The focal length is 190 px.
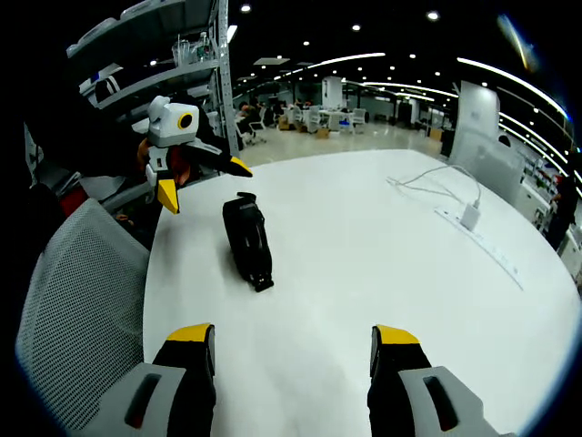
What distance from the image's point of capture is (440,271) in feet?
0.737

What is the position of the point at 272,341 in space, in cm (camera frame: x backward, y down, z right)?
(-17.1, 11.0, -2.0)

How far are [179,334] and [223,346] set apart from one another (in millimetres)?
108

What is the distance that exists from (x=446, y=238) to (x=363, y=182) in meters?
0.251

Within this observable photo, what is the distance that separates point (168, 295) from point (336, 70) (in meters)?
6.325

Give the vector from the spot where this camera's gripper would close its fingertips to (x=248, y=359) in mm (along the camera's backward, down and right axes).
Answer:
(-30, 62, -47)

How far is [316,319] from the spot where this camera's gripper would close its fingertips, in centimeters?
7.5

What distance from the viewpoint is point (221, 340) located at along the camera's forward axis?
16.9cm

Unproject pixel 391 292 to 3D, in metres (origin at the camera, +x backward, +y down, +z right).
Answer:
(-0.209, 0.075, 0.123)

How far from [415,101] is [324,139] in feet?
11.524

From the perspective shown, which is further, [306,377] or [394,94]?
[394,94]

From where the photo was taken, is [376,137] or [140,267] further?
[376,137]

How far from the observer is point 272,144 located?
3498mm

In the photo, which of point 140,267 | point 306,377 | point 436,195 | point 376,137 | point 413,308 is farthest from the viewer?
point 376,137

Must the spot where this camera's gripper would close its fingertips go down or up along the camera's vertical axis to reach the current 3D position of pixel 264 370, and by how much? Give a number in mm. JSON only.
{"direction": "down", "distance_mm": 68}

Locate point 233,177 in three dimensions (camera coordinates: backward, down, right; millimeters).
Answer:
(-506, -154, -166)

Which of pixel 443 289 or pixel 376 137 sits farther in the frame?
pixel 376 137

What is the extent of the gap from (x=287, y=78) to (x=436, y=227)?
5.948m

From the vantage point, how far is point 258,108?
396.4 cm

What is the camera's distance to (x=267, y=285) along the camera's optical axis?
22.3cm

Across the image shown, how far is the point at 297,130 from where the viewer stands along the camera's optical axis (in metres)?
4.160

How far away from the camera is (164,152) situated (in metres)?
0.217

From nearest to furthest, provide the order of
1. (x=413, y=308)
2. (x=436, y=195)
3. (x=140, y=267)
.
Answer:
1. (x=413, y=308)
2. (x=140, y=267)
3. (x=436, y=195)

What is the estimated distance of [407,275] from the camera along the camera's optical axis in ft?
0.745

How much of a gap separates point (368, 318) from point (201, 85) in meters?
1.625

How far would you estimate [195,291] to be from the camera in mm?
218

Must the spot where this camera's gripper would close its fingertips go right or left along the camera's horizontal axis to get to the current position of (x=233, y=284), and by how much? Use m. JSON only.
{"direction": "left", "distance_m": 0.079}
